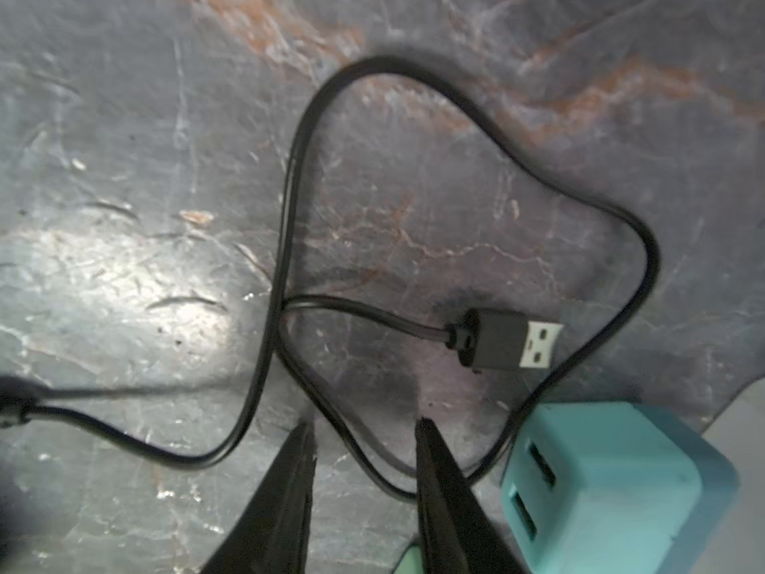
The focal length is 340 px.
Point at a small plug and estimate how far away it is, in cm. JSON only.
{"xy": [497, 339], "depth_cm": 8.9}
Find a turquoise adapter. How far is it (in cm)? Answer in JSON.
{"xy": [620, 489], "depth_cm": 8.2}
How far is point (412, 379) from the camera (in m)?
0.098
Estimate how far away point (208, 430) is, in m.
0.095
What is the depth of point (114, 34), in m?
0.064
